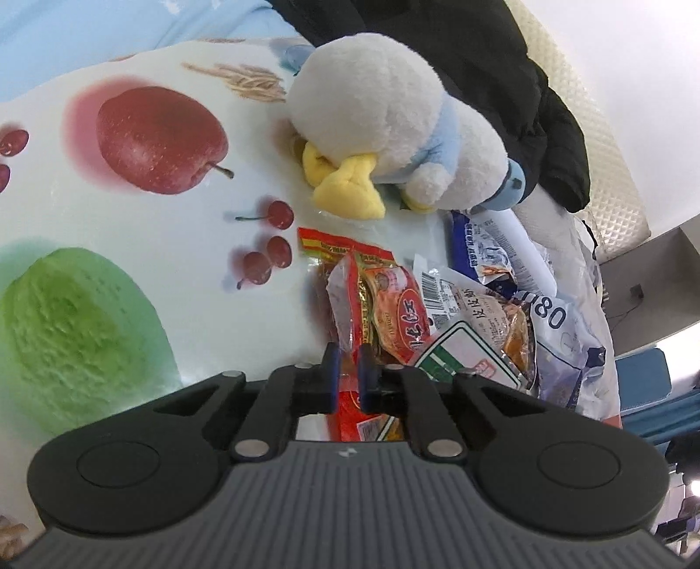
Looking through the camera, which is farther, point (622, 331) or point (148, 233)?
point (622, 331)

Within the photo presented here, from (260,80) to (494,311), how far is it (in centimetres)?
29.1

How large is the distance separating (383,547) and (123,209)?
159 mm

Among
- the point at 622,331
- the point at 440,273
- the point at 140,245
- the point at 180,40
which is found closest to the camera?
the point at 140,245

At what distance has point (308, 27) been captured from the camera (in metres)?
0.319

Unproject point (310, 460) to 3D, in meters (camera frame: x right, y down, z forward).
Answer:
(-0.008, 0.037, 0.058)

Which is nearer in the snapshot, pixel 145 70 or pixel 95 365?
pixel 95 365

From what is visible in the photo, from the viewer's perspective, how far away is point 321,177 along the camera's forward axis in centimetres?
21.0

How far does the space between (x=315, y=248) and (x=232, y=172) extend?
71 mm

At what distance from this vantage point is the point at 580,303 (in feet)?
1.944

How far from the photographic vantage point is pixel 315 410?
0.090 metres

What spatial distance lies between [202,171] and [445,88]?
35.5 cm

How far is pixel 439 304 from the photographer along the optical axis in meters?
0.279

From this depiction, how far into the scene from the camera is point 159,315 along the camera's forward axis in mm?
122

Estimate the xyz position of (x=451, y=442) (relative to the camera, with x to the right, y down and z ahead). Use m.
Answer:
(0.022, 0.036, 0.062)

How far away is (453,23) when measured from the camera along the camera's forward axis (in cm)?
34.8

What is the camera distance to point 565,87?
1215mm

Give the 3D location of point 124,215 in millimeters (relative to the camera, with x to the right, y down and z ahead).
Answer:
(-105, -27, 124)

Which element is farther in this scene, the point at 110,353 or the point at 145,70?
the point at 145,70

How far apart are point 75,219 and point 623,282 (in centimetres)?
241.6

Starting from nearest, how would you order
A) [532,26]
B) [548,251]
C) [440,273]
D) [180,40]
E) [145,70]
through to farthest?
[145,70] → [180,40] → [440,273] → [548,251] → [532,26]

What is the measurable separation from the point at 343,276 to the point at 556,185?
1.839ft

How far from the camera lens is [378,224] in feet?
0.875
